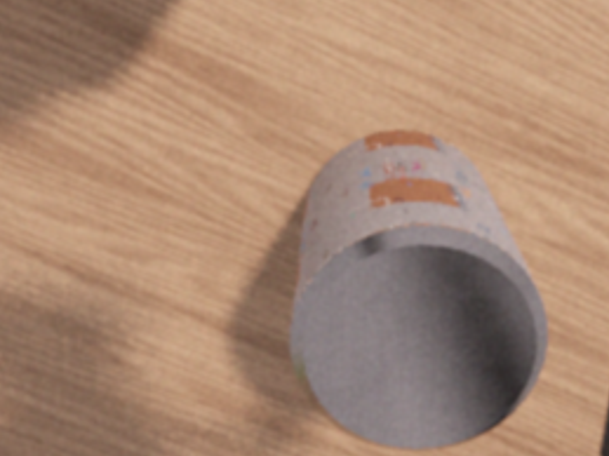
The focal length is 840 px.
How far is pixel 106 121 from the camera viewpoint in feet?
1.08

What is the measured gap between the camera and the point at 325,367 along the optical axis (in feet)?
0.78

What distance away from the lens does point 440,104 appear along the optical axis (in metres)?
0.32

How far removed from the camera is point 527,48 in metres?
0.31

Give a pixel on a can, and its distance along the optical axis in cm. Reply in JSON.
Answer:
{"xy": [412, 297], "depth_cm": 23.0}
